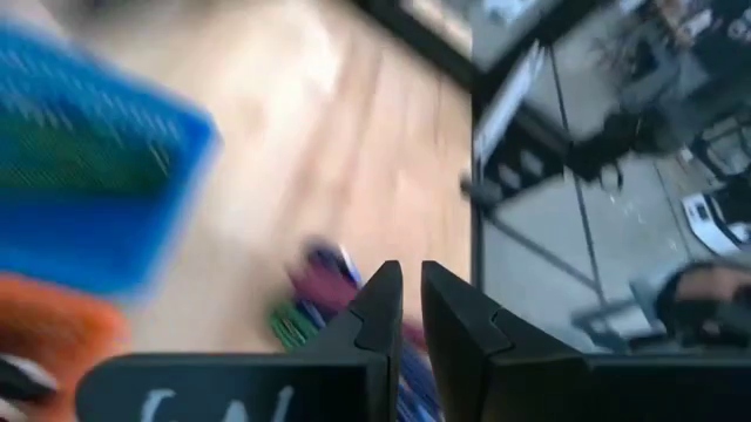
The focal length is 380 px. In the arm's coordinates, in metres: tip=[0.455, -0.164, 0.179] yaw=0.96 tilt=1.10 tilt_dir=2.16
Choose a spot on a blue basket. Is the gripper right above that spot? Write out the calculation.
Blue basket: at (95, 201)
Where the gripper would land: (228, 390)
Error right in the image ≈ -0.103 m
Error up in the image ≈ 0.090 m
Image right, in the arm's axes = (cos(yaw), sin(yaw)) = (cos(0.96), sin(0.96)) = (0.574, 0.819)
Image up, in the arm's axes = (-sin(yaw), cos(yaw)) = (-0.819, 0.574)
Move = error right × image right + error up × image up = -0.103 × (0.574, 0.819) + 0.090 × (-0.819, 0.574) = (-0.133, -0.033) m
Goal = tip + move = (0.455, -0.164) + (-0.133, -0.033) = (0.322, -0.197) m
Length of the move = √((-0.133)² + (-0.033)²) = 0.137 m
Lined up (within 0.02 m)? 0.137 ≥ 0.02, so no
